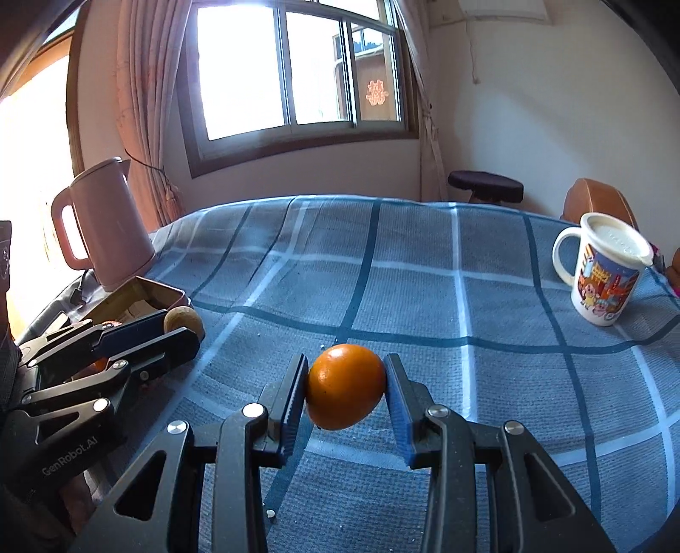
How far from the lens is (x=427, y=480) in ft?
0.367

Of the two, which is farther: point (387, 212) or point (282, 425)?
point (387, 212)

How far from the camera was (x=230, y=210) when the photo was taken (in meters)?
0.400

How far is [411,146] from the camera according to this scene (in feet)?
6.249

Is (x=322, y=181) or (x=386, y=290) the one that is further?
(x=322, y=181)

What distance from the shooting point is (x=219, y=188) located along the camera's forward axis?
1.068 m

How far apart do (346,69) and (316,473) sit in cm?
198.5

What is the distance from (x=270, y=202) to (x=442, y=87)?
94.53 inches

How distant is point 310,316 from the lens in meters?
0.243

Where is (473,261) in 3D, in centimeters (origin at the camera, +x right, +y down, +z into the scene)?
(15.0, -3.6, 27.3)

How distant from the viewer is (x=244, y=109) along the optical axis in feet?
3.413

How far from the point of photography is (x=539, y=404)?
0.134 meters

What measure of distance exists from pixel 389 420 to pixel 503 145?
7.898 ft

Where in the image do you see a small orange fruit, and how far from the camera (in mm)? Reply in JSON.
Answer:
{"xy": [345, 391], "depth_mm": 99}

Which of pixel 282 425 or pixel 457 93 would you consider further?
pixel 457 93

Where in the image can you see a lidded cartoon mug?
(605, 272)

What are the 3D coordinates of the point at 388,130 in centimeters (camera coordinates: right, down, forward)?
(34.2, -123.2, 168.7)

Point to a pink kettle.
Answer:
(104, 221)

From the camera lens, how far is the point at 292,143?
48.35 inches

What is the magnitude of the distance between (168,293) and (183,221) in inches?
10.69
